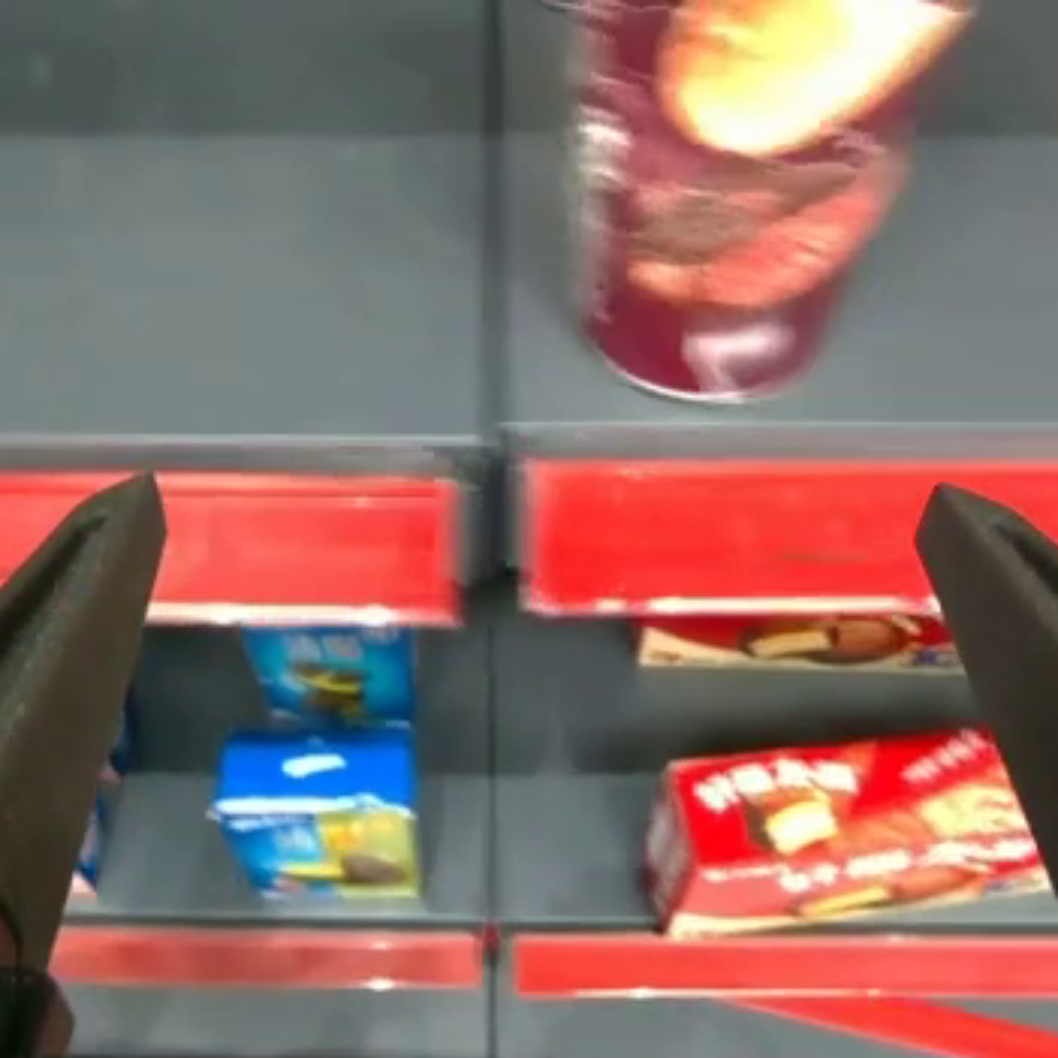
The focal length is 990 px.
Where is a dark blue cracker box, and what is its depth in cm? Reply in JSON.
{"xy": [333, 667], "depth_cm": 58.6}
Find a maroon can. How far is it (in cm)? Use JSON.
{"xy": [739, 91], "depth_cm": 18.9}
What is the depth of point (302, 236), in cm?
29.8
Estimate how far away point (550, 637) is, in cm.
68.0
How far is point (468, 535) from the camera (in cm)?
25.3
